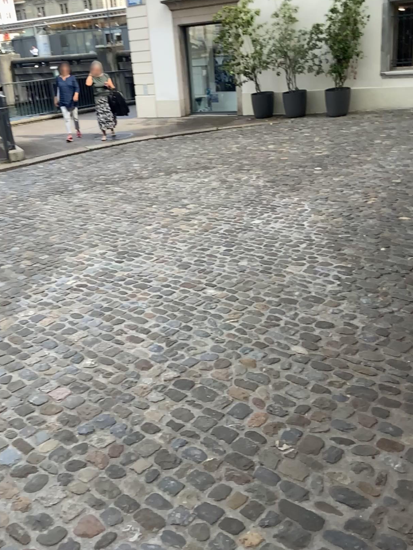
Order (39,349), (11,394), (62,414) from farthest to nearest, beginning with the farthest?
1. (39,349)
2. (11,394)
3. (62,414)

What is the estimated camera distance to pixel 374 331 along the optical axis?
299 cm

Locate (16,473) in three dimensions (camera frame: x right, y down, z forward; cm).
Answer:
(-77, 81, 222)

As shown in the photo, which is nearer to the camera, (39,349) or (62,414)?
(62,414)

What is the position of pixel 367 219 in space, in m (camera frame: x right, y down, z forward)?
(1.46, -0.50, 4.88)

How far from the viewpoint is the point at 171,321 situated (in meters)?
3.37

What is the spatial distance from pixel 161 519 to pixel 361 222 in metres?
3.56

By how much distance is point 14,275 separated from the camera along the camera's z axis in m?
4.46

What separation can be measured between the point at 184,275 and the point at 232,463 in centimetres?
206

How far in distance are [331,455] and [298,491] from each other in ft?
0.74

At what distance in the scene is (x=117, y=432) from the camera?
7.88 feet

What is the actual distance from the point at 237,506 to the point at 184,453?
1.19 feet

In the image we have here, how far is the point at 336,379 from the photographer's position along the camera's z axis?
2.59m

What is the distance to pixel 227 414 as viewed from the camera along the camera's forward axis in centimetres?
243

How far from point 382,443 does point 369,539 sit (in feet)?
1.55

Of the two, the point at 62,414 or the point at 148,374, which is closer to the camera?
the point at 62,414

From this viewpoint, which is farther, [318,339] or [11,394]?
[318,339]

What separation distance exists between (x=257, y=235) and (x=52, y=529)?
10.7ft

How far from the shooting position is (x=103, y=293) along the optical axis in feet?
12.8

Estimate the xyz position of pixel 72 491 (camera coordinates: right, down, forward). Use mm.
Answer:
(-513, 827, 2094)

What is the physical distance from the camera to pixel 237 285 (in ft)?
12.4

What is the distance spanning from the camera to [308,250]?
431 centimetres

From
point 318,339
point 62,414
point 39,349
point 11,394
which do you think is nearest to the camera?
point 62,414
